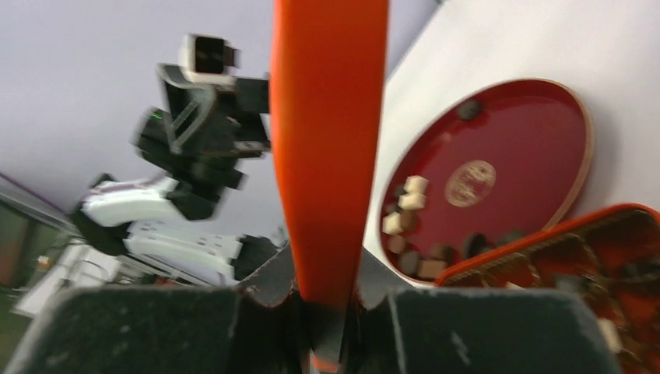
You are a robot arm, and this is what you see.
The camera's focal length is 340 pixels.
How much further from the lens than the spot at pixel (615, 109) is the tan emblem at (470, 182)? Reply in plain English.
With the spot at pixel (615, 109) set to zero depth, the tan emblem at (470, 182) sits at 10.6 cm.
Compare the depth of the lid at (331, 117) and the spot at pixel (483, 152). Which is farther? Reply in plain English.
Between the lid at (331, 117) and the spot at pixel (483, 152), the greater distance from the camera belongs to the spot at pixel (483, 152).
I need to know if the plate at (537, 132) is closer than 70 cm to the camera. Yes or no?
Yes.
What's the camera depth reading for the spot at pixel (248, 168)? Reply in plain English.
The depth of the spot at pixel (248, 168) is 90.5 cm.
